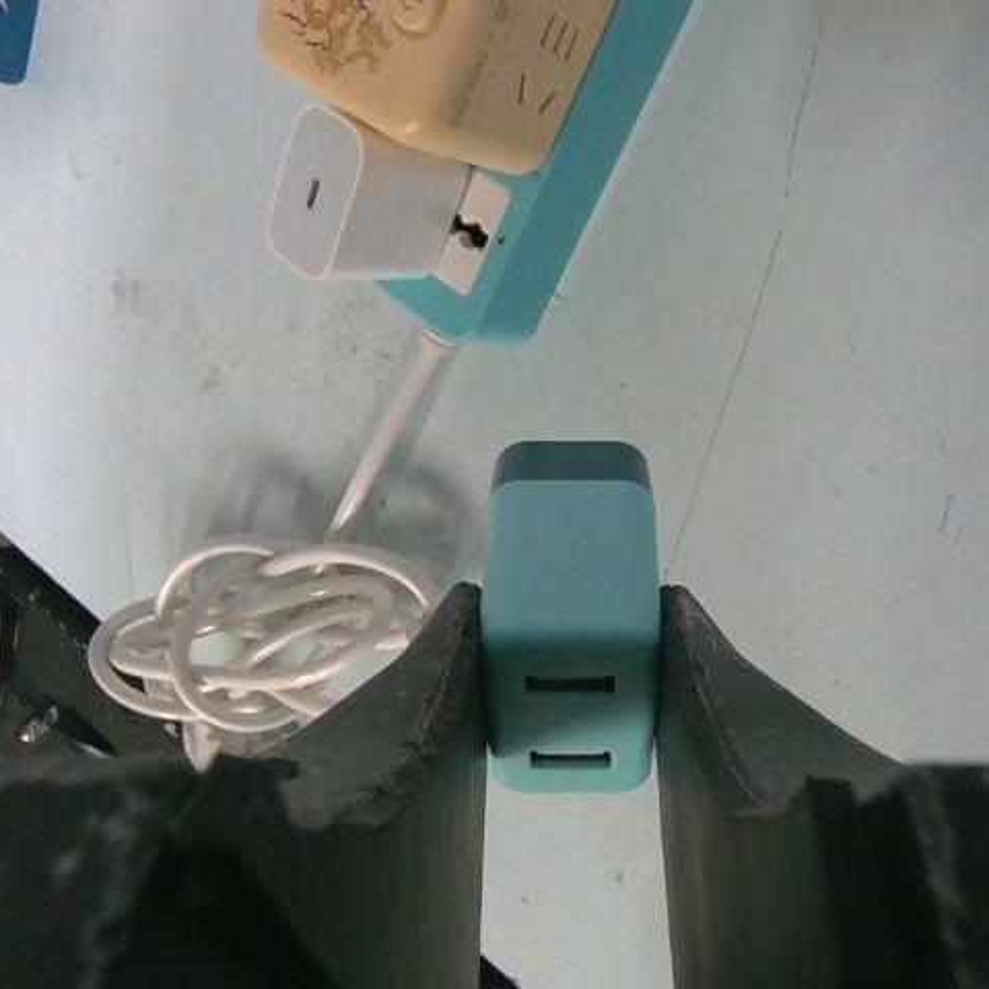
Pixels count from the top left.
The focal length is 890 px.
Operator: In the real world, how long is the teal plug block at (573, 586)?
(A) 10 cm
(B) 5 cm
(C) 20 cm
(D) 39 cm
Robot: B
Operator: The teal plug block at (573, 586) less wide than 4 cm?
(A) Yes
(B) No
Robot: A
Operator: How far into the scene is the teal plug block at (573, 586), counting from the camera?
(A) 12 cm
(B) 7 cm
(C) 42 cm
(D) 23 cm
Robot: A
